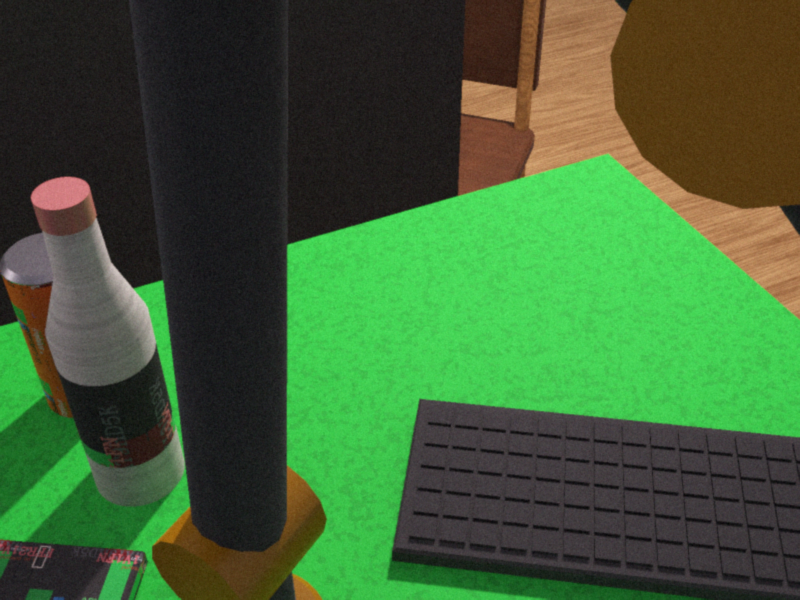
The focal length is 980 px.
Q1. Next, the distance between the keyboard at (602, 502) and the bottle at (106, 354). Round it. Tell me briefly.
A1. 13 inches or so.

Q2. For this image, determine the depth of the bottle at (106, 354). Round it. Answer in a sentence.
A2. I'd say 22 inches.

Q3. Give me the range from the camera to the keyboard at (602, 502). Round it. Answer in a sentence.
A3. It's about 25 inches away.

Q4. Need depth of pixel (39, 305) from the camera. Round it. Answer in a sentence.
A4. It's 25 inches away.

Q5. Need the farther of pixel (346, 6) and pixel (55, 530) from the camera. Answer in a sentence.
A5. The more distant is pixel (346, 6).

